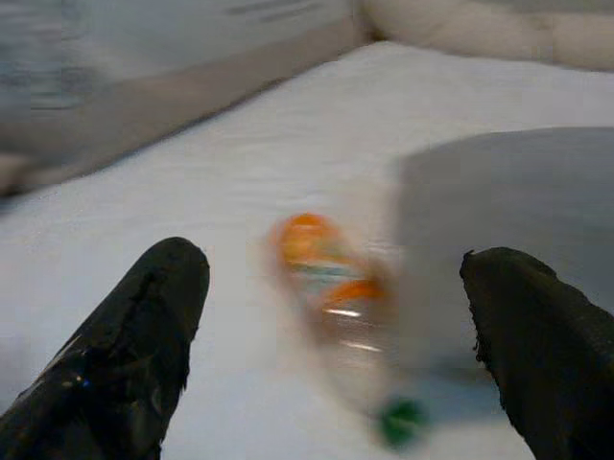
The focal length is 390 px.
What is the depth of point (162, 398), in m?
0.07
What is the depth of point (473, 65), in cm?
90.6
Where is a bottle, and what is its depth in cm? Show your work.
Position in the image: (343, 296)
Endpoints: (304, 213), (407, 440)
Size in pixels = sqrt((407 - 304)^2 + (440 - 213)^2) = 249 px
Physical size: about 18.3 cm
Depth = focal length * physical size / size in pixels = 390 * 18.3 / 249 = 28.7 cm
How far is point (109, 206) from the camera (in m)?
0.44
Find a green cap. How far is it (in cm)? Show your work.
Position in the image: (404, 419)
Endpoints: (382, 435), (420, 408)
Size in pixels = sqrt((420 - 382)^2 + (435 - 408)^2) = 47 px
Physical size: about 3.1 cm
Depth = focal length * physical size / size in pixels = 390 * 3.1 / 47 = 25.7 cm
